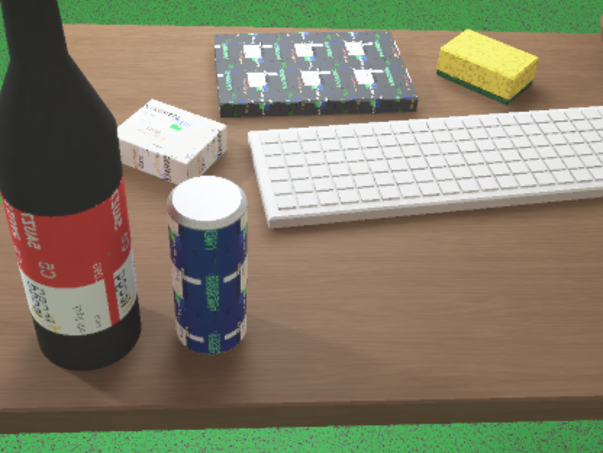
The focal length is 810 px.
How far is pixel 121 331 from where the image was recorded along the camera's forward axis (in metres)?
0.584

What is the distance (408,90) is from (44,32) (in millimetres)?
493

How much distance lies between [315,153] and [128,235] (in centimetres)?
26.5

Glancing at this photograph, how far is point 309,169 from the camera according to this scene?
75.1 cm

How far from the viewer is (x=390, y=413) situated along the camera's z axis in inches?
23.33

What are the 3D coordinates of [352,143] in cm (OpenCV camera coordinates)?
(5.0, -8.1, 78.3)

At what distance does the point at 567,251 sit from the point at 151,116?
1.324 feet

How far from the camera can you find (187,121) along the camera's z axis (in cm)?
77.3

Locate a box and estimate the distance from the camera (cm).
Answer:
(171, 143), 74.7 cm

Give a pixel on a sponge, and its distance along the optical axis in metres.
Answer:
(487, 66), 0.866 metres

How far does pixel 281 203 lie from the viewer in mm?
711

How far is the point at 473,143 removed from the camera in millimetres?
798

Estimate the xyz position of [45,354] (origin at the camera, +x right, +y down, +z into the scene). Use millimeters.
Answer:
(-187, 93, 596)

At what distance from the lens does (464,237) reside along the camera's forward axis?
71.6 cm

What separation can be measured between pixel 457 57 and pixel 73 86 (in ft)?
1.736

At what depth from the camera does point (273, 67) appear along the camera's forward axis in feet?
2.877

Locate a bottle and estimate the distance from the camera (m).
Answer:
[60,176], 0.471 m
